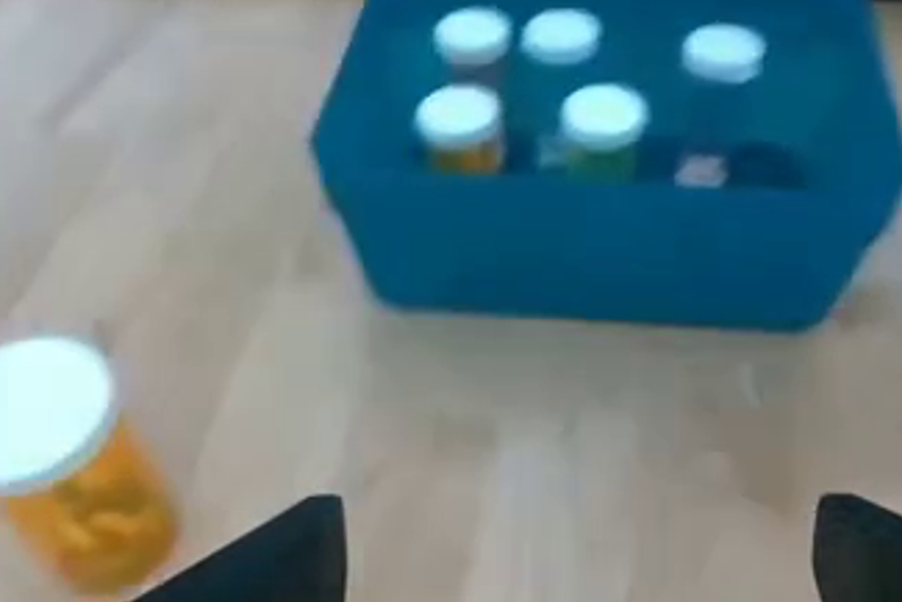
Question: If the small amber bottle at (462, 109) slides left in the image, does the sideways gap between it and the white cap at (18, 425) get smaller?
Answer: Yes.

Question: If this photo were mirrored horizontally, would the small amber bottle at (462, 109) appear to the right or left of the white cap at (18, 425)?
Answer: Left.

